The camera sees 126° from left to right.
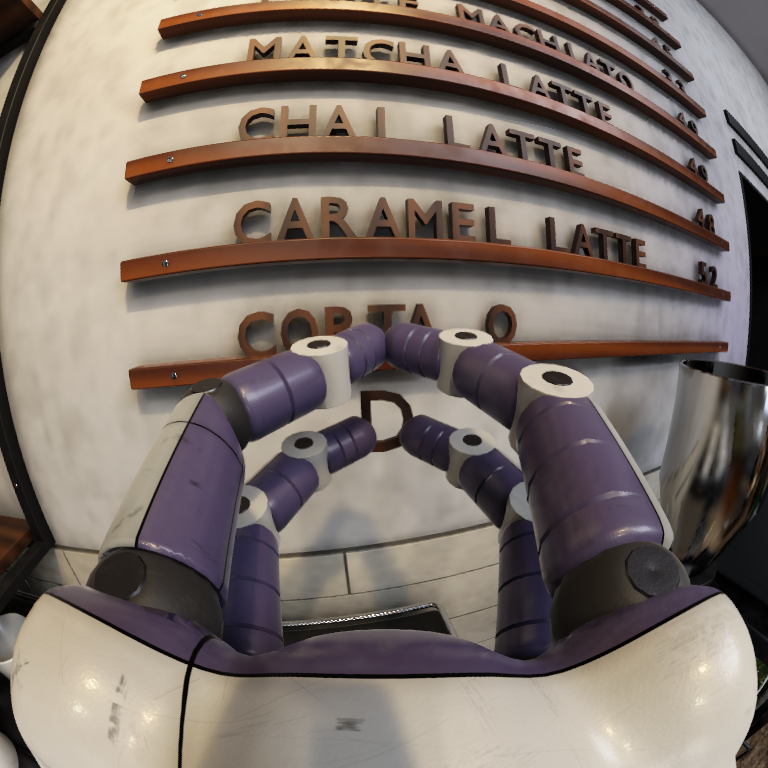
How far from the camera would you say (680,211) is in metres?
0.390

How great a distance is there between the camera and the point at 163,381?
0.904 ft

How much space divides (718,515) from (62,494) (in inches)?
30.16

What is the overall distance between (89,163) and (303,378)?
14.82 inches

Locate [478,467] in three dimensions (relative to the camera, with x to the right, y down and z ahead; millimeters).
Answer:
(47, 42, 166)

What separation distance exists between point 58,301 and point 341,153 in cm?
33.1

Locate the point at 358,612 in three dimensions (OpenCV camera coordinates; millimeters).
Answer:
(-34, 305, 398)

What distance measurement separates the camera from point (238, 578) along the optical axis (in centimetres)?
10.6

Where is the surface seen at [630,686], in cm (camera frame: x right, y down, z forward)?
(3.2, 3.9, 2.5)

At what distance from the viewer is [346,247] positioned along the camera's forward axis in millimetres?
286

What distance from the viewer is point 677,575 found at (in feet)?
0.131

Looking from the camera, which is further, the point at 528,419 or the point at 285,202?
the point at 285,202

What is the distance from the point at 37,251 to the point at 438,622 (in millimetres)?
649

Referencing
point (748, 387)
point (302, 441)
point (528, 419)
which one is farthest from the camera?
point (748, 387)

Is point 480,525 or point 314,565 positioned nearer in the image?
point 314,565

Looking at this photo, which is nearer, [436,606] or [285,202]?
[285,202]

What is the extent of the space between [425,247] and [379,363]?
172 millimetres

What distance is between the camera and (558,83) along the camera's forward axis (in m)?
0.290

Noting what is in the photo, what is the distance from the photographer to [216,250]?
0.263 m

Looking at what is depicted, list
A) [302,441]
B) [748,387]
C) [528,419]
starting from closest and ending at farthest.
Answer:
[528,419], [302,441], [748,387]

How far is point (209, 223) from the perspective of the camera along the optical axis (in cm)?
27.6

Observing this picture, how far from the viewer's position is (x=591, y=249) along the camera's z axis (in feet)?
1.135

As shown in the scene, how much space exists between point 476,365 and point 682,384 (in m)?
0.346
